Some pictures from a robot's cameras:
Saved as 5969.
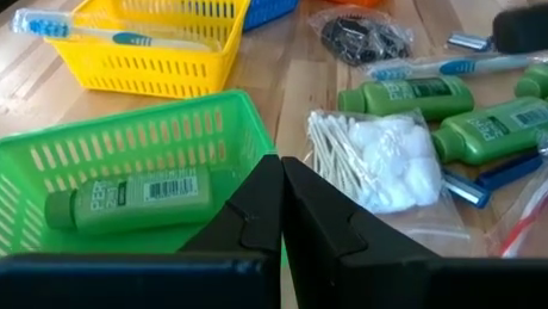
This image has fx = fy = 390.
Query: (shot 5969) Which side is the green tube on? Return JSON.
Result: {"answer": "left"}
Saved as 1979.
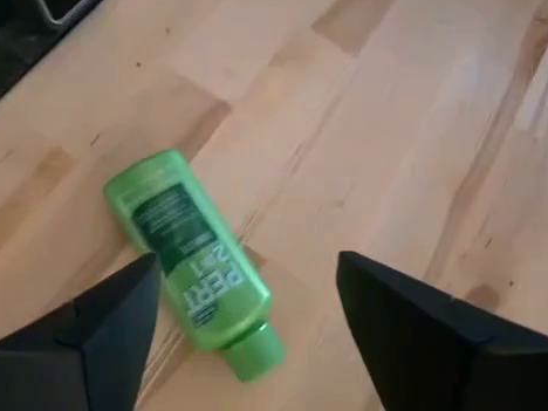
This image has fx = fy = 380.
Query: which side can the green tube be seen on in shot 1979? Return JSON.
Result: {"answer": "left"}
